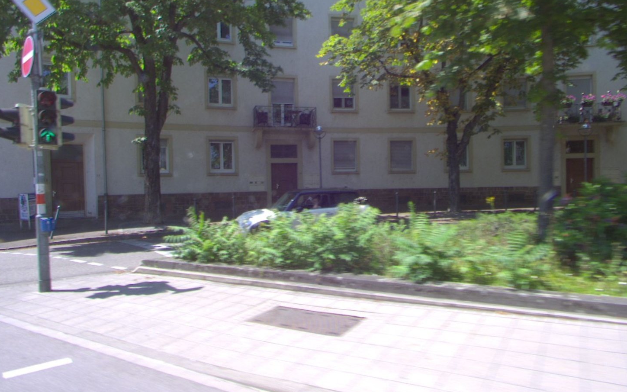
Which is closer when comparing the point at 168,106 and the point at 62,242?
the point at 62,242

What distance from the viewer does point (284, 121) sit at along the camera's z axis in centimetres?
2133

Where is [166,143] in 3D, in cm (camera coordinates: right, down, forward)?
(-672, -232, 1949)

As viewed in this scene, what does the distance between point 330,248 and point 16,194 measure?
52.1 ft

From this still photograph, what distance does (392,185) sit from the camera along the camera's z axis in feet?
72.8

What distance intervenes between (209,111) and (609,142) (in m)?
19.8

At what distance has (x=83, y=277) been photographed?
7593mm

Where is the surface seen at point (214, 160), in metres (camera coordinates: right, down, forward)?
(-4.81, -1.68, 20.73)

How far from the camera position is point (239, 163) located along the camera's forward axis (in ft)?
67.4

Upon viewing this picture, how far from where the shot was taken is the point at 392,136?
72.5 feet

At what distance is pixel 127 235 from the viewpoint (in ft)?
45.0

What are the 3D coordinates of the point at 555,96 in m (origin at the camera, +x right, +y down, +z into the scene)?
(4.17, -1.64, 7.26)

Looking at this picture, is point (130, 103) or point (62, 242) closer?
point (62, 242)

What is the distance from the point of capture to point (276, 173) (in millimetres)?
21343

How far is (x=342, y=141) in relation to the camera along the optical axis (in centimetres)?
2174

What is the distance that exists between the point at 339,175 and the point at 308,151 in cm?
197

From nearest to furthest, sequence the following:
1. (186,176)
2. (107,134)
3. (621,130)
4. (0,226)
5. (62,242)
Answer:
(62,242)
(0,226)
(107,134)
(186,176)
(621,130)

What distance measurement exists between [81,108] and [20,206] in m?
4.43

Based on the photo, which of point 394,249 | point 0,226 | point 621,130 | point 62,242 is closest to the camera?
point 394,249

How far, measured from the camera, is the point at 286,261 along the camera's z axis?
6660 millimetres

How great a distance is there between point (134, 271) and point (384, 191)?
52.0ft

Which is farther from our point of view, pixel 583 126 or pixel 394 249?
pixel 583 126

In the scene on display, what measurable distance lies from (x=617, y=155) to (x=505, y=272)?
66.4 feet
